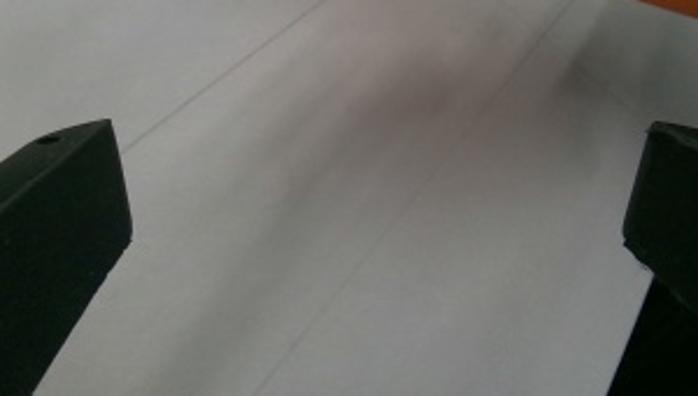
Between the spot at pixel (224, 320) and the spot at pixel (603, 392), what's closest to the camera?
spot at pixel (224, 320)
Work out which of the spot at pixel (671, 222) and the spot at pixel (466, 73) is closer to the camera.
spot at pixel (671, 222)
From this vantage point, how far off is the spot at pixel (473, 150) (metres)? Digits only.
0.232
